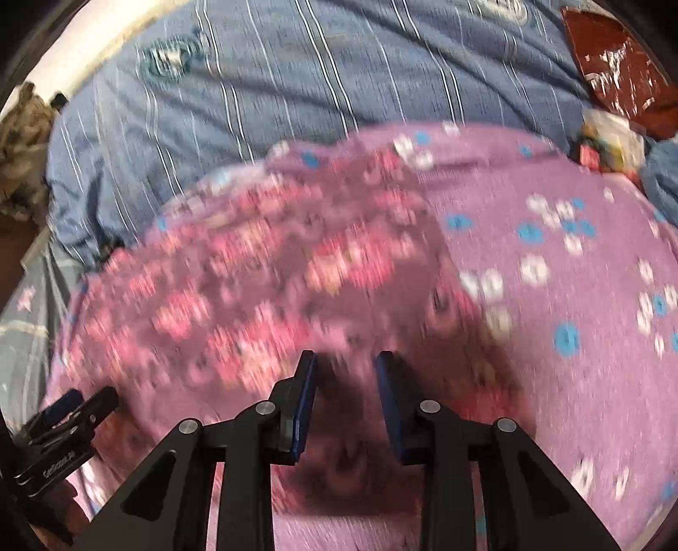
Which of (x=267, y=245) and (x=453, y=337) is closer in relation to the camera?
(x=453, y=337)

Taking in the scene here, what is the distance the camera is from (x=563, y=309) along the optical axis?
0.428 feet

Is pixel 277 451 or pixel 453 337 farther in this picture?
pixel 453 337

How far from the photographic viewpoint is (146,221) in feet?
1.20

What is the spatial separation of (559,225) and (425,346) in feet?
0.62

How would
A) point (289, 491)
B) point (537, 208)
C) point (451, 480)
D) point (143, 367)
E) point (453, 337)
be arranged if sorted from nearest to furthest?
point (451, 480) < point (289, 491) < point (453, 337) < point (143, 367) < point (537, 208)

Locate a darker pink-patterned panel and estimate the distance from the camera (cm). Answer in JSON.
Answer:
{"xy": [254, 276], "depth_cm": 18.3}

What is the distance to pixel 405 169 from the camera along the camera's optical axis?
0.761 ft

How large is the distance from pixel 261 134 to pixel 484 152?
0.959 feet

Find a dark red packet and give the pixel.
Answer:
(615, 76)

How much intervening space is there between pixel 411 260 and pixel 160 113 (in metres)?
0.44

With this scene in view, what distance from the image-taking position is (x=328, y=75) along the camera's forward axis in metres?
0.26

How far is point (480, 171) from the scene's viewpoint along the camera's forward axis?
0.23 metres

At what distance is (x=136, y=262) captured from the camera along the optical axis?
0.27 m

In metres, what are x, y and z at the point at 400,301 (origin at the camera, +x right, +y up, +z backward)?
(0.031, -0.006, -0.140)

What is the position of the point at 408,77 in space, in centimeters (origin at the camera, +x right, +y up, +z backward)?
(8.7, 28.7, -25.7)

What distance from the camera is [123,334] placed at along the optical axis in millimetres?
174

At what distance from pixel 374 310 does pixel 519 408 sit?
9.4 cm

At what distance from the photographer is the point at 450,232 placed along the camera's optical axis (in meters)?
0.20
